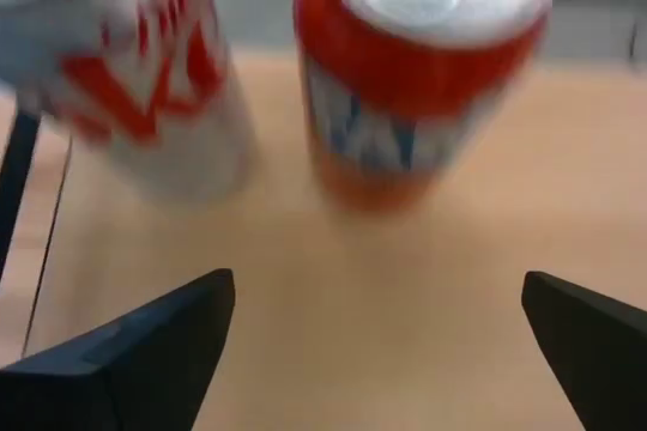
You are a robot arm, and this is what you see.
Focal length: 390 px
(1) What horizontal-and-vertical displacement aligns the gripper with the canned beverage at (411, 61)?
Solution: Right by 0.4 centimeters, then up by 5.9 centimeters.
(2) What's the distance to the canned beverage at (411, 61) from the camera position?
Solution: 8.4 centimeters.
